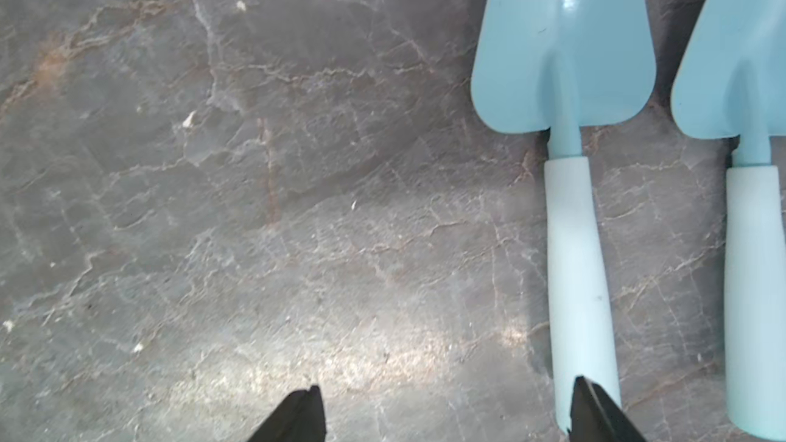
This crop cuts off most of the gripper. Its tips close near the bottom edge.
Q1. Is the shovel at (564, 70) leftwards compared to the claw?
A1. No.

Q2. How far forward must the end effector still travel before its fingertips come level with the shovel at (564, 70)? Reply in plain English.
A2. Depth-wise, along the approach, the shovel at (564, 70) lies in front of the fingers by 10.2 centimeters.

